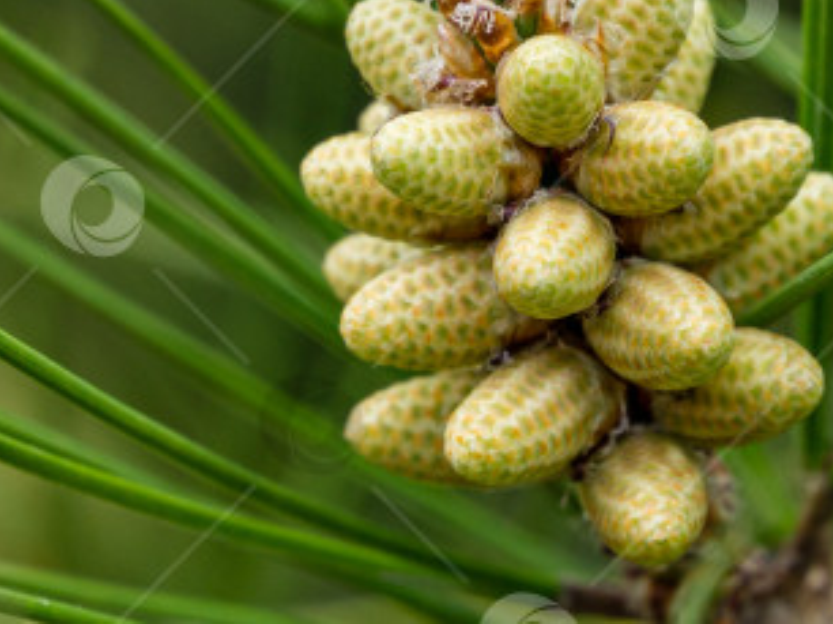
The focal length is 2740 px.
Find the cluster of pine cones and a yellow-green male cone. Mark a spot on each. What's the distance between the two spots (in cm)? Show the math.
Cluster of pine cones: at (564, 230), depth ≈ 18.4 cm
Yellow-green male cone: at (532, 418), depth ≈ 18.6 cm
Difference in the image plane ≈ 1.3 cm
Depth difference = 18.6 − 18.4 = 0.2 cm
Distance = √(difference in the image plane² + depth difference²) = √(1.3² + 0.2²) = 1.3 cm
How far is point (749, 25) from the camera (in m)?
0.223
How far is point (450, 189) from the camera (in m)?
0.186
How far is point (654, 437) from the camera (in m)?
0.198
